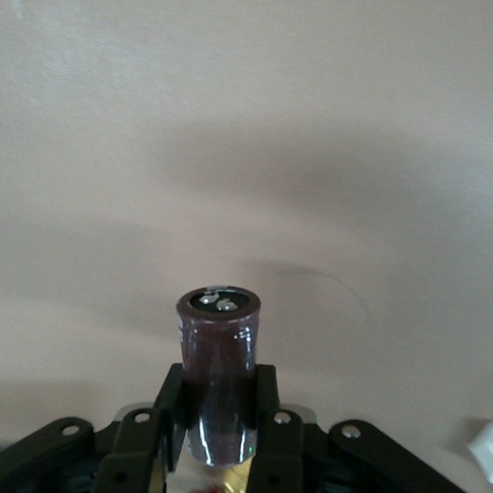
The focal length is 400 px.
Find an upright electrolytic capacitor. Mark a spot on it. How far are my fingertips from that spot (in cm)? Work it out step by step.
Where the fingertips would meet: at (221, 401), depth ~ 16.4 cm
Upright electrolytic capacitor: at (219, 381), depth ~ 13.5 cm
Ahead = object depth - fingertip depth = 13.5 - 16.4 = -2.9 cm
Right of the fingertips ~ 0.1 cm
Down from the fingertips ~ -1.8 cm
Distance = sqrt(ahead**2 + right**2 + down**2) = sqrt((-2.9)**2 + 0.1**2 + (-1.8)**2) = 3.4 cm
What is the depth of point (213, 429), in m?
0.140
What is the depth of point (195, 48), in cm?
18.4
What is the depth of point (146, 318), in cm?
22.6
